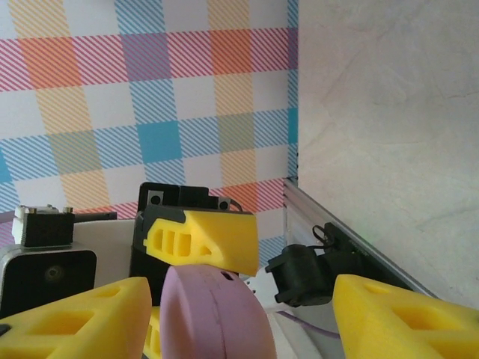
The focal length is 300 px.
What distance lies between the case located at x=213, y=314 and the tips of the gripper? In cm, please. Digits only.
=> 1.3
